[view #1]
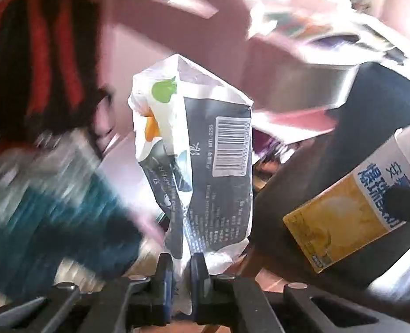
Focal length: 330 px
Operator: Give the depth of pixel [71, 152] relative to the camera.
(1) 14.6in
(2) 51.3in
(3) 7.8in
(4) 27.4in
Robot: 4
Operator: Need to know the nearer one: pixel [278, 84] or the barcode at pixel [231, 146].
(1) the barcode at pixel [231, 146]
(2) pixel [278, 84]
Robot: 1
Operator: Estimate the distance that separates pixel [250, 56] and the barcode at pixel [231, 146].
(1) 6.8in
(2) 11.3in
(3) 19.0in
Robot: 2
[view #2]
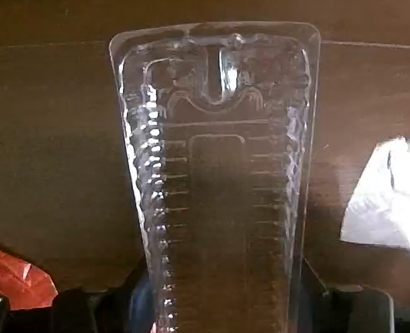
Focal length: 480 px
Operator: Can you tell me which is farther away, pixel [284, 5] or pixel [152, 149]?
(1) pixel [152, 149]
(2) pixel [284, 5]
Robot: 2
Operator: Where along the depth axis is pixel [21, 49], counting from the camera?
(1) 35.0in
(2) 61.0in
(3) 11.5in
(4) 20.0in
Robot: 3
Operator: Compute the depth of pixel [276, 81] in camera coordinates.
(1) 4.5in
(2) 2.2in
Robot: 1
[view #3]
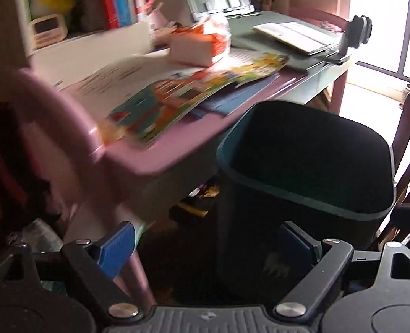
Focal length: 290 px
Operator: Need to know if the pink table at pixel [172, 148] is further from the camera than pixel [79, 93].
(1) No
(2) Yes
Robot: 1
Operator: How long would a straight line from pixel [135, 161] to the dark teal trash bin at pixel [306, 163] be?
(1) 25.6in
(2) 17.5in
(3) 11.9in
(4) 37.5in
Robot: 3
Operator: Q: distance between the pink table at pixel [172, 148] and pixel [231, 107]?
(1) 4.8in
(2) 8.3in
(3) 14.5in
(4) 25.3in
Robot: 1
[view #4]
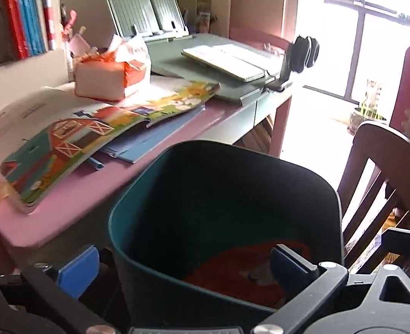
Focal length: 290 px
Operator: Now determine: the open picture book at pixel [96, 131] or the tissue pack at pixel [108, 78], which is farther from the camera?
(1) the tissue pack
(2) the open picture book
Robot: 1
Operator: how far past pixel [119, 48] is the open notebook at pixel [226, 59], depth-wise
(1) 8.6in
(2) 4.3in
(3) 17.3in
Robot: 1
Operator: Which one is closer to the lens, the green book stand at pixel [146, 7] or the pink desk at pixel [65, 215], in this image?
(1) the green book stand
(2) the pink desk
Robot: 2
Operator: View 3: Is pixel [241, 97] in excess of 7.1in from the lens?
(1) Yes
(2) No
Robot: 1
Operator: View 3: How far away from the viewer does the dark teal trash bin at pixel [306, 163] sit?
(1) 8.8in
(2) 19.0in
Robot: 2
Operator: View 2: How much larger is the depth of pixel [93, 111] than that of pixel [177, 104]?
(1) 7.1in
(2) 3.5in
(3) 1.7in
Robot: 1
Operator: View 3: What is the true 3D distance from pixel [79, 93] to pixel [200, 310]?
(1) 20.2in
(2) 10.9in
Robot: 1
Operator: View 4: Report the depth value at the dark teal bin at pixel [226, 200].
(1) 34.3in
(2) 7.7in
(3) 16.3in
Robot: 3
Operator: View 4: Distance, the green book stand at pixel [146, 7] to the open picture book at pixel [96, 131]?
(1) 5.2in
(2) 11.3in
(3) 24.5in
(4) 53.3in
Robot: 3
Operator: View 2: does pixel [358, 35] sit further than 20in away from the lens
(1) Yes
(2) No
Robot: 2
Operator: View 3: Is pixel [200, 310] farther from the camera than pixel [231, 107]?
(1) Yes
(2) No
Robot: 2
